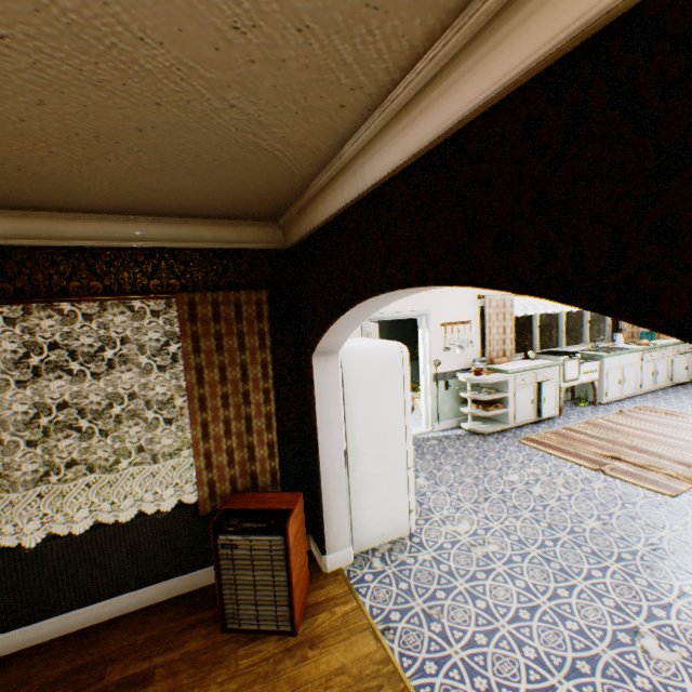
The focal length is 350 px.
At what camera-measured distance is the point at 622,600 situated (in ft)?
8.95

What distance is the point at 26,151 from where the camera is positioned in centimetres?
157

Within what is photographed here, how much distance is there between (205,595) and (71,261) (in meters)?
2.96

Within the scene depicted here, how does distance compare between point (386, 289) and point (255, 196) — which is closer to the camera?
point (386, 289)

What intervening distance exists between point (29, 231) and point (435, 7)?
2.89 metres

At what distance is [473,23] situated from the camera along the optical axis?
3.09 feet

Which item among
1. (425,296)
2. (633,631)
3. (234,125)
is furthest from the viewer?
(425,296)

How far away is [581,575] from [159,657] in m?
3.42

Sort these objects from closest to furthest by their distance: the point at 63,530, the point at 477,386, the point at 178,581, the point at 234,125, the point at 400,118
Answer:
the point at 400,118, the point at 234,125, the point at 63,530, the point at 178,581, the point at 477,386

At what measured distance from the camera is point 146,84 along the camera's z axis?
1172 millimetres

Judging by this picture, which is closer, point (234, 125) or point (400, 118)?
point (400, 118)

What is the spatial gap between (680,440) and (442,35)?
7.13 m

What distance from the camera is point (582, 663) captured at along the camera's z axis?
2279mm

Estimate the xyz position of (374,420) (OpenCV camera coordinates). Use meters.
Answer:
(0.28, 0.73, 3.41)

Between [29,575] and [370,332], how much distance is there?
13.7ft

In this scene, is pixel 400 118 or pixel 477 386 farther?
pixel 477 386

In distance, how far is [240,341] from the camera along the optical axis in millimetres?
3012

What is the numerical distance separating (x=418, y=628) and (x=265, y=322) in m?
2.69

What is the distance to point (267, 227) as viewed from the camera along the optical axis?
3.03 meters

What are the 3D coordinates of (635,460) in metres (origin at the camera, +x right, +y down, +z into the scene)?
(4.05, 1.60, 4.84)

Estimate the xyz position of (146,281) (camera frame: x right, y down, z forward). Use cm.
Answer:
(-161, -52, 279)

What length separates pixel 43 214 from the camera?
2400 mm

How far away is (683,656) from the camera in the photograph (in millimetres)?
2283
